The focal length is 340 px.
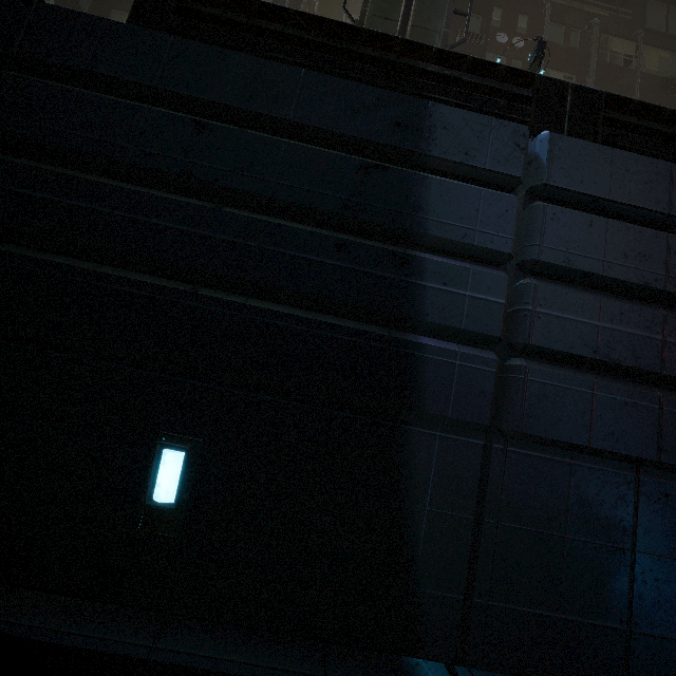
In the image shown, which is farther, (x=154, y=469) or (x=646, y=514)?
(x=646, y=514)

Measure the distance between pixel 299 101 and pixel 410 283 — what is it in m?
2.40

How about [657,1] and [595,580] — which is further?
[657,1]

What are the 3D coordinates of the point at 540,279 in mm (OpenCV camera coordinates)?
(2349, -681, 3926)

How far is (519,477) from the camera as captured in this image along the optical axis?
356 centimetres

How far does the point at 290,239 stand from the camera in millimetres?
3535

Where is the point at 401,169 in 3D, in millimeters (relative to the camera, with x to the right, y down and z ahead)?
(711, -1875, 3762)

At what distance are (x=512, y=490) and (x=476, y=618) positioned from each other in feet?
4.15

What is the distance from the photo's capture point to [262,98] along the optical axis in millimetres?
3760

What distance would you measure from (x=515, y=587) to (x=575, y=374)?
225 cm

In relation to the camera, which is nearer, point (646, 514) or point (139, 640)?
point (139, 640)

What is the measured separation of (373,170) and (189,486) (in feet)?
12.4

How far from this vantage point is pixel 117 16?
16.6 meters

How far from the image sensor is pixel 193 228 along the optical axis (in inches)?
137

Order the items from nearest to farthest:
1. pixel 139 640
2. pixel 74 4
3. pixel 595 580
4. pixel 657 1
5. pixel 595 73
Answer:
pixel 139 640 < pixel 595 580 < pixel 74 4 < pixel 595 73 < pixel 657 1

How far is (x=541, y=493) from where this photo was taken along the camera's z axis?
3551 millimetres

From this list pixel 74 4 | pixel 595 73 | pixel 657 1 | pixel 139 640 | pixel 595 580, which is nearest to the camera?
pixel 139 640

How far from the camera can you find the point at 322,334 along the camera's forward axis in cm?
341

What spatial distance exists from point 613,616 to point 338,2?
32419 millimetres

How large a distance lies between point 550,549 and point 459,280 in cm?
293

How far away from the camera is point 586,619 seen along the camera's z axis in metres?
3.40

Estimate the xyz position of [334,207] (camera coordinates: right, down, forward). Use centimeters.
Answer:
(-4, -140, 363)

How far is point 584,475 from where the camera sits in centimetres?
362
